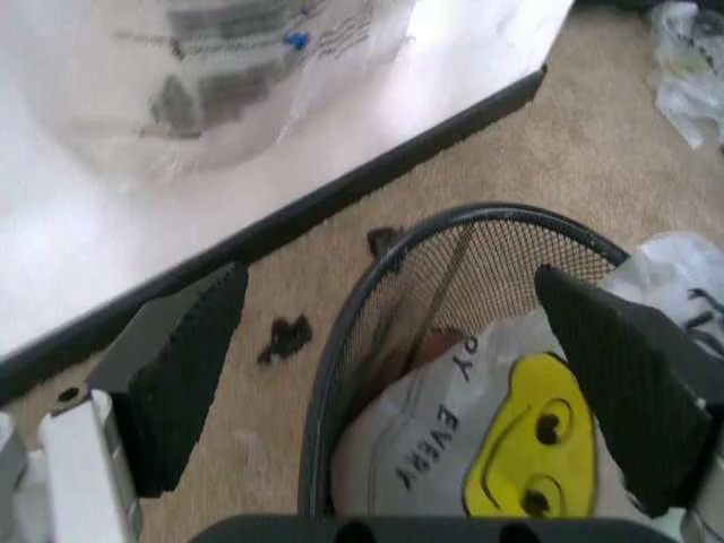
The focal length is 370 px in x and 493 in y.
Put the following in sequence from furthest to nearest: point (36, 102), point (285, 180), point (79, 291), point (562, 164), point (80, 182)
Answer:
1. point (562, 164)
2. point (285, 180)
3. point (79, 291)
4. point (80, 182)
5. point (36, 102)

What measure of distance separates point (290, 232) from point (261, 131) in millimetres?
188

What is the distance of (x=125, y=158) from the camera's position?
0.25 metres

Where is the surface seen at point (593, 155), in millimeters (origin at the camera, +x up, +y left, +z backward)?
(160, -421, -662)

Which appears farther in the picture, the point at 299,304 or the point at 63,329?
the point at 299,304

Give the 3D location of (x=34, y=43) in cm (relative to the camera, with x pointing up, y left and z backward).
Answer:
(9.0, 17.0, -19.0)

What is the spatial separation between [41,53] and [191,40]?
0.08 metres

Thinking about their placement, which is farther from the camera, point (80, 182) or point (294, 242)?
point (294, 242)

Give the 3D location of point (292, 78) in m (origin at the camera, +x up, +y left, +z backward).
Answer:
(0.110, 0.051, -0.275)

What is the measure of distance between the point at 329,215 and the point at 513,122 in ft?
1.25

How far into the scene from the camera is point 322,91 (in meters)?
0.32

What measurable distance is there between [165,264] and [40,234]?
11.3 cm

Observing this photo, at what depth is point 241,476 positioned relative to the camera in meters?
0.38

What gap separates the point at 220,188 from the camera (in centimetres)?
36.3

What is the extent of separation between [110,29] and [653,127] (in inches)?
35.08

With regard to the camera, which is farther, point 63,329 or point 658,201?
point 658,201

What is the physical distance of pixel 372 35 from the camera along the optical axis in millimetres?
334

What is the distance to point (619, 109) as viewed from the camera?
0.73m

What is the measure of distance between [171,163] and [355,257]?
0.27 meters

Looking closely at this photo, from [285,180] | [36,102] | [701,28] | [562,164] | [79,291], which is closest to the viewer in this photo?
[36,102]

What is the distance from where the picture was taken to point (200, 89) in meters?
0.23

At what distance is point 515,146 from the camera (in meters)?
0.64

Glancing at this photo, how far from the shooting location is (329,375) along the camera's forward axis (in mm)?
166
